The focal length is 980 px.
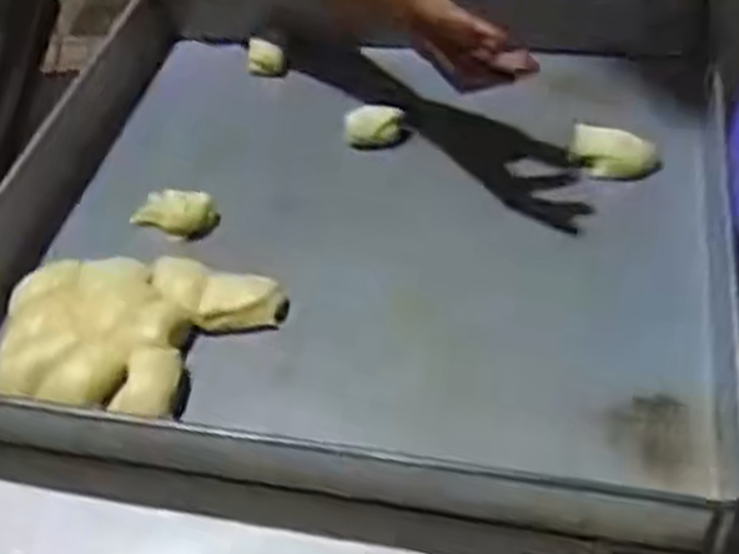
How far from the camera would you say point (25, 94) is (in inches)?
28.98

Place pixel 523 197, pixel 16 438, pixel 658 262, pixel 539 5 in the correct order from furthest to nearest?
pixel 539 5
pixel 523 197
pixel 658 262
pixel 16 438

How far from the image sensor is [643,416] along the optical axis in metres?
0.554

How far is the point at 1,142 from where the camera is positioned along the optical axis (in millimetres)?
700

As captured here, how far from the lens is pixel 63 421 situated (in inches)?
22.21

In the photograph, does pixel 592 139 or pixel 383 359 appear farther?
pixel 592 139

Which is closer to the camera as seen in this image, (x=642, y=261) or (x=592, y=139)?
(x=642, y=261)

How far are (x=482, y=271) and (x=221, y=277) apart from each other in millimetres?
171

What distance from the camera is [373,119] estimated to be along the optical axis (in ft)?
2.401

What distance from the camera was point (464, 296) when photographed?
2.089 feet

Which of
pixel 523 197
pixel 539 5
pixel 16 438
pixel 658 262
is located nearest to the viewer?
pixel 16 438

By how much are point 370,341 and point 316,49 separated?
1.065 feet

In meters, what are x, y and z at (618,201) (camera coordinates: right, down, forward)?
(0.169, -0.051, 0.669)

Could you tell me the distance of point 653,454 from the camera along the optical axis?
531 mm

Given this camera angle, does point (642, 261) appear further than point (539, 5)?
No

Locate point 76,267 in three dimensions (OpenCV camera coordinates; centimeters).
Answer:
(-19.2, -0.6, 63.5)

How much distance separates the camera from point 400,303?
635mm

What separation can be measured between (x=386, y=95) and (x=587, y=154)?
0.684 feet

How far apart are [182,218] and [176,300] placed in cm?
7.4

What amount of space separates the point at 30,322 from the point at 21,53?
240mm

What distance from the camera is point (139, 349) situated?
592mm

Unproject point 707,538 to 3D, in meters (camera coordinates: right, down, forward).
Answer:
(0.155, 0.120, 0.460)

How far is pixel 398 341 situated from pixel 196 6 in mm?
384
